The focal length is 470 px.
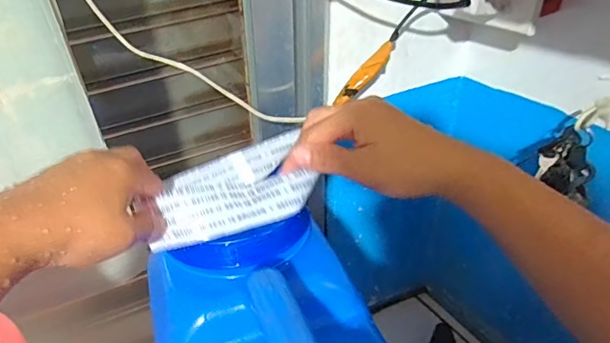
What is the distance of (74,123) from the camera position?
0.459m

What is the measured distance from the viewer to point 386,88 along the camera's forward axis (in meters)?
0.613

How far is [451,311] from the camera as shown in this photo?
32.22 inches

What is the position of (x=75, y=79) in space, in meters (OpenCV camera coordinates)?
(-0.228, -0.091, 0.443)

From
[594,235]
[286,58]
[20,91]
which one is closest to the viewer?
[594,235]

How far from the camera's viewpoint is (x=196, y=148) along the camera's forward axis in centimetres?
84.1

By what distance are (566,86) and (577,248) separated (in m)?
0.302

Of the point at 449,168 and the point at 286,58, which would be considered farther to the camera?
the point at 286,58

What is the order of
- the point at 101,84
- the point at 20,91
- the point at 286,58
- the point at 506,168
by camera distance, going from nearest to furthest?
the point at 506,168 < the point at 20,91 < the point at 286,58 < the point at 101,84

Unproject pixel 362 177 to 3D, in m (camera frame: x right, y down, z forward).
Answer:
(0.037, 0.005, 0.333)

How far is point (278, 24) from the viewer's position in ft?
1.685

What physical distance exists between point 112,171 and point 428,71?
477 mm

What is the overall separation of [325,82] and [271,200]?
26.6 cm

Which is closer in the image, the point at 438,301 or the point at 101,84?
the point at 101,84

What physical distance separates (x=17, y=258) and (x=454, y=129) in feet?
1.935

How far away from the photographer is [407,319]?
822mm

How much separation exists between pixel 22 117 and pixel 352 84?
0.346 m

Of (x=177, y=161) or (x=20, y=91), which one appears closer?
(x=20, y=91)

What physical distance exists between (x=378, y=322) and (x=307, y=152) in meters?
0.560

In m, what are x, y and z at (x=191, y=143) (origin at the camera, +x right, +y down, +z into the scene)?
(-0.210, -0.050, 0.834)

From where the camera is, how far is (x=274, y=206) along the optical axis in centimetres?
34.0

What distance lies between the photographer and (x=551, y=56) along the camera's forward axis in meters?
0.556

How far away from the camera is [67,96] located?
17.52 inches
